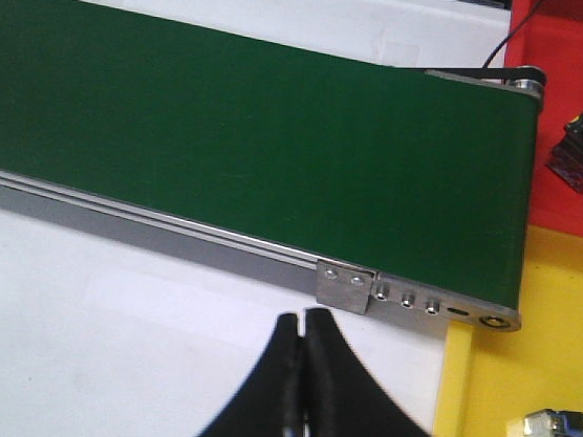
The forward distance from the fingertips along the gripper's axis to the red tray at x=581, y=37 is 37.2 centimetres.
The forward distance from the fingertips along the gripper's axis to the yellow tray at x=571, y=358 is 17.1 centimetres.
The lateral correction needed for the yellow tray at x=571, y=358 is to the right.
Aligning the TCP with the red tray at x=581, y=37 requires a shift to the right.
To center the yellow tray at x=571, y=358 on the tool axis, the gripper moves 16.8 centimetres to the right and 12.9 centimetres down.
